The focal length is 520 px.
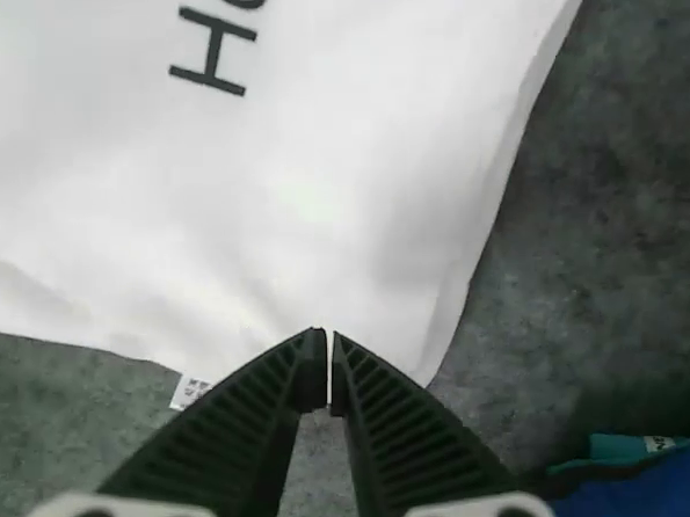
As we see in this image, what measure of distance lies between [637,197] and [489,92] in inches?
2.29

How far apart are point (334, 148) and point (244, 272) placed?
5.2 cm

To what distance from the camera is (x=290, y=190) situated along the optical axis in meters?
0.17

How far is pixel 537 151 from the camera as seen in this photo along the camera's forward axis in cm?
15.8

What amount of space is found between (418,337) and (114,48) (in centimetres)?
13.0

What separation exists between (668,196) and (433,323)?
0.09 metres

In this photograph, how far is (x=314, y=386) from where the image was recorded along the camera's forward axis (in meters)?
0.12

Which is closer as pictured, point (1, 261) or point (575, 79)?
point (575, 79)

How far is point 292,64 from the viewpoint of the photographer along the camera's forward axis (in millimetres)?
152

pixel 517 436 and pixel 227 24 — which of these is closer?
pixel 227 24

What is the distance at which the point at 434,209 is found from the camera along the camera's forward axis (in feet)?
0.54

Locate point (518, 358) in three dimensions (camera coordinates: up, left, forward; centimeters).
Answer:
(-3.6, -6.2, 18.6)

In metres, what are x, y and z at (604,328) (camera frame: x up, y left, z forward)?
(-0.024, -0.090, 0.179)

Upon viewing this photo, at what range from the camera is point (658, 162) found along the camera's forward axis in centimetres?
15.8

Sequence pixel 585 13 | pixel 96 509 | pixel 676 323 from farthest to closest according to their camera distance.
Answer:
pixel 676 323
pixel 585 13
pixel 96 509

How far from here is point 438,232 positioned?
169 millimetres

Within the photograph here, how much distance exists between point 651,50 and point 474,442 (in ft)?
0.41

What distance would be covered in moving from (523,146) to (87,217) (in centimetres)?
13.9

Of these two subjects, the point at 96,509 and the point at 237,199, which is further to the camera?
the point at 237,199

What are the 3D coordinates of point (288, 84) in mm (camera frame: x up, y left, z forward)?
(51, 17, 154)

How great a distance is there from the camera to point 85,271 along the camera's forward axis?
7.06 inches

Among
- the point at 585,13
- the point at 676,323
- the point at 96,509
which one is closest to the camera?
the point at 96,509

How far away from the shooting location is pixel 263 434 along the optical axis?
0.311 feet
